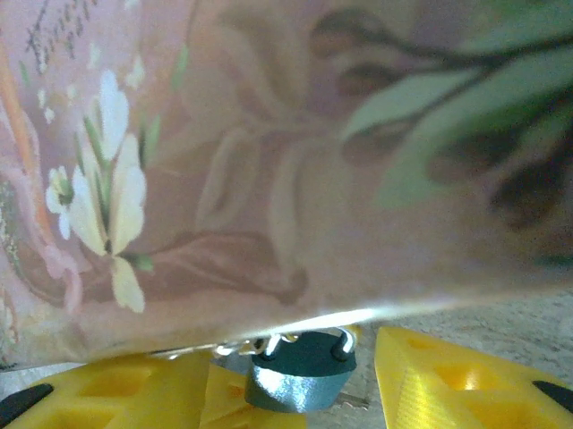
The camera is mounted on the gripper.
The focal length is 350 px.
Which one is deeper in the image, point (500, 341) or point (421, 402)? Point (500, 341)
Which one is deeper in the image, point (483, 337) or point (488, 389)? Point (483, 337)
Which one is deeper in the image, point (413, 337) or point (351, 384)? Point (351, 384)
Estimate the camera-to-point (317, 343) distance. About 99 millimeters
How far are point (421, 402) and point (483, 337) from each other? About 47 millimeters
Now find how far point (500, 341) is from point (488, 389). About 44 millimeters
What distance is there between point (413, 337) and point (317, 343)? About 28 millimeters
